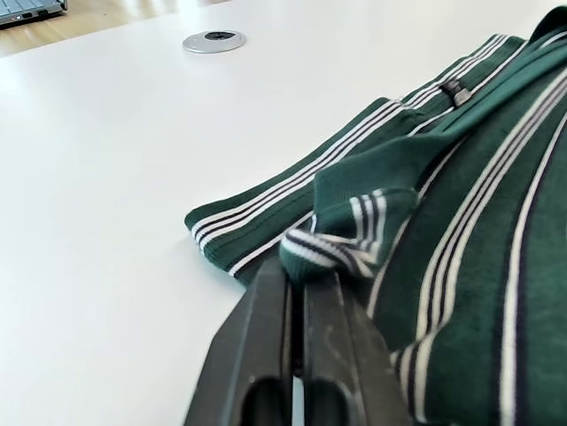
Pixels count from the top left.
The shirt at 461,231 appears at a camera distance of 9.3cm.
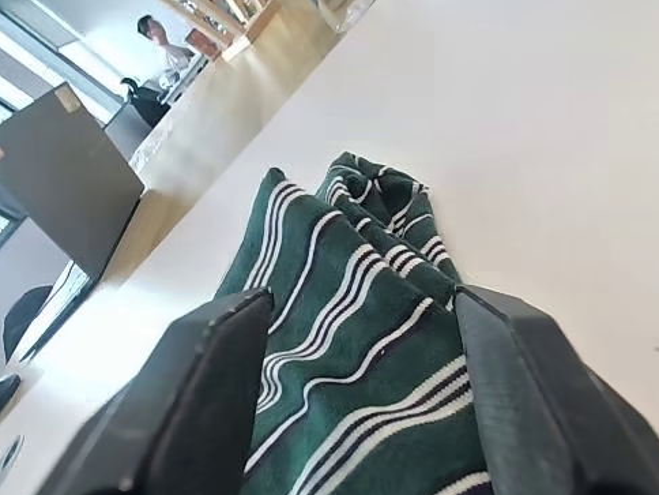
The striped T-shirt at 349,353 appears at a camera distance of 13.0cm.
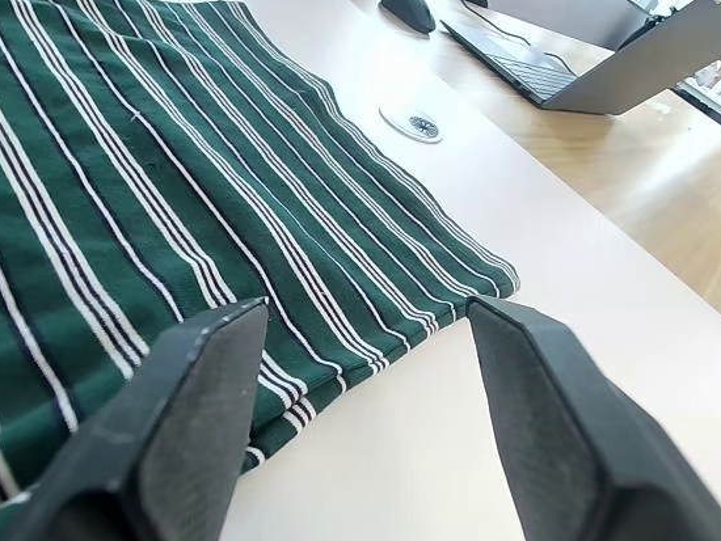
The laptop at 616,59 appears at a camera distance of 51.5cm.
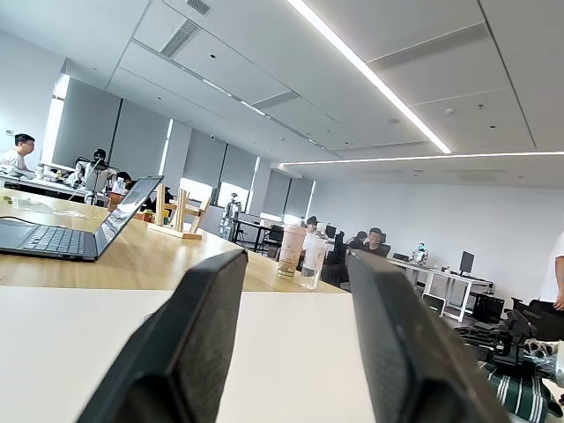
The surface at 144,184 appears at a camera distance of 76.3cm.
